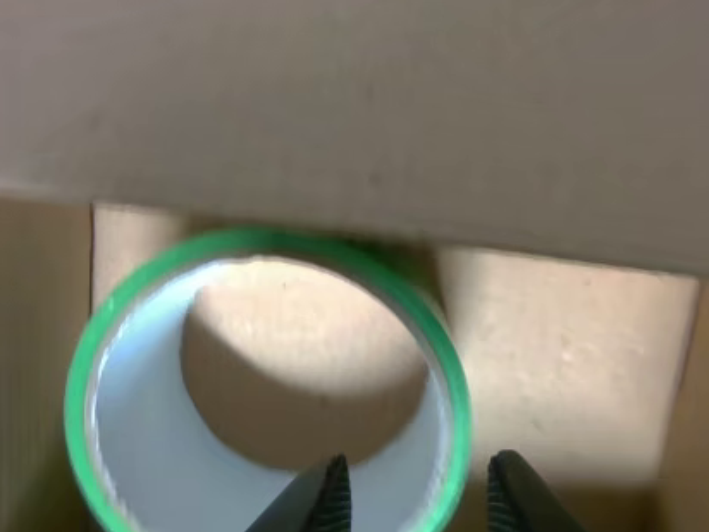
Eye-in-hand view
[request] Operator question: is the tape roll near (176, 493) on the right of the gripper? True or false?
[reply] False
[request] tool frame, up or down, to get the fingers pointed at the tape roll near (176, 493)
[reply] Go down.
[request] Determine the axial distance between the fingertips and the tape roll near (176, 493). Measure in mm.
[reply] 41 mm ahead.
